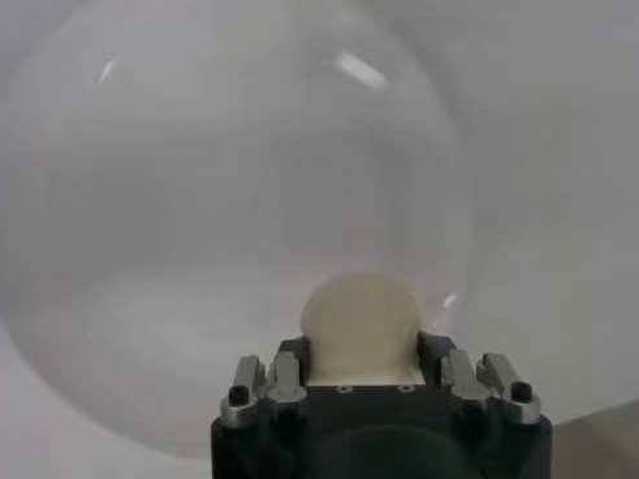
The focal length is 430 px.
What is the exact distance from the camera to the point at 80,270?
0.908 ft

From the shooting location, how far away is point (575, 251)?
0.351 meters

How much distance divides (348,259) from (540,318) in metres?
0.178

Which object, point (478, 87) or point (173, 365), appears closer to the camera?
point (173, 365)

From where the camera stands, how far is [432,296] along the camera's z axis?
0.314m

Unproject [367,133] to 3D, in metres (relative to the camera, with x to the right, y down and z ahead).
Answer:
(0.035, -0.075, 0.305)

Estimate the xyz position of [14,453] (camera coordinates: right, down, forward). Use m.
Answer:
(-0.193, 0.136, 0.279)

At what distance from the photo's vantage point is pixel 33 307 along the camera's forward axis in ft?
0.884

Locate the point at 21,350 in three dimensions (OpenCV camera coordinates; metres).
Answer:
(-0.180, 0.067, 0.268)

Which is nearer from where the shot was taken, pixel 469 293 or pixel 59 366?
pixel 59 366

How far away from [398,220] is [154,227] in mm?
167

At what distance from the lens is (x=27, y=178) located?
26.4 cm

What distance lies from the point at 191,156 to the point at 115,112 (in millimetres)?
52

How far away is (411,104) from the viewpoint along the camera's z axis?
301 mm

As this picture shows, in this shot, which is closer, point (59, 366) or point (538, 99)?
point (59, 366)

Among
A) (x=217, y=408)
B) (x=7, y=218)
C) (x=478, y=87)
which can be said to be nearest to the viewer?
(x=7, y=218)

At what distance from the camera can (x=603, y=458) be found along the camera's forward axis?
0.462m

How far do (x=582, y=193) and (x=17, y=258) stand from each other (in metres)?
0.415

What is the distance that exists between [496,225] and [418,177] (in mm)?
82

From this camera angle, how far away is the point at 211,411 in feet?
0.955

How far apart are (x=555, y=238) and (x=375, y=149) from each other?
0.571 ft

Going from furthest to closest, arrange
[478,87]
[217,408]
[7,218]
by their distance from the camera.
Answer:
[478,87]
[217,408]
[7,218]

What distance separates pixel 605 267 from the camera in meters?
0.358
